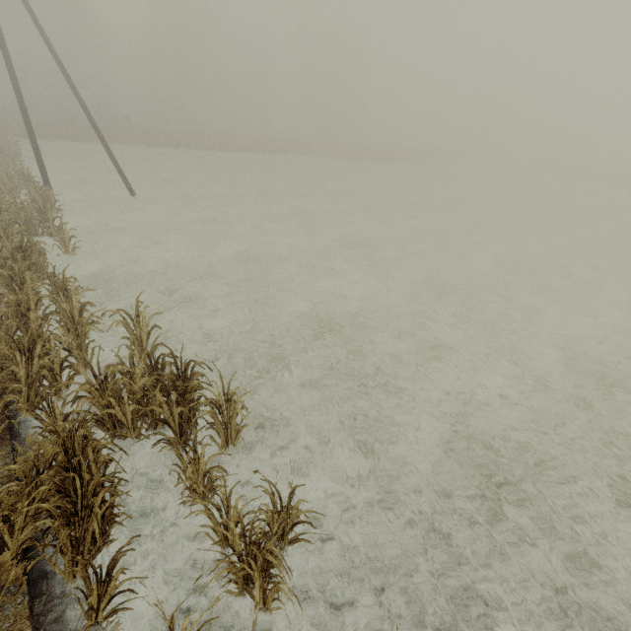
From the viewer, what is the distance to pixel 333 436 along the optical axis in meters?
6.17

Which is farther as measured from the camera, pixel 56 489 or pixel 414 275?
pixel 414 275

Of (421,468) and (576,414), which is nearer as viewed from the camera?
(421,468)

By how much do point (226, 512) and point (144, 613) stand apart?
155cm

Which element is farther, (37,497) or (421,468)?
(421,468)

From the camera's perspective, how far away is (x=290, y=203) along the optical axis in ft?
71.3

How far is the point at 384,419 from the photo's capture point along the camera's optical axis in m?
6.66

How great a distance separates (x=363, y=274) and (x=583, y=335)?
7.74 metres

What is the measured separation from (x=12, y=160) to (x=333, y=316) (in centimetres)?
2232

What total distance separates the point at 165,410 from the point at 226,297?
5.87m

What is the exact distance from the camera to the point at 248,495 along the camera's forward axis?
16.6 feet

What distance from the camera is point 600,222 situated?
24969 millimetres

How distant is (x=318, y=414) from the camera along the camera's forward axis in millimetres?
6594

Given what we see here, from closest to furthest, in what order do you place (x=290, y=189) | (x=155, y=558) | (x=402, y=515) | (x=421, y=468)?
(x=155, y=558) < (x=402, y=515) < (x=421, y=468) < (x=290, y=189)

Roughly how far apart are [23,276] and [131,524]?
243 inches

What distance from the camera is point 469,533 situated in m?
4.89

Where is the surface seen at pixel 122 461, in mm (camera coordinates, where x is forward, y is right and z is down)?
(5309, -3243, 2464)

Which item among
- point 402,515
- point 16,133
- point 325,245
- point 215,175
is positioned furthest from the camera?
point 16,133
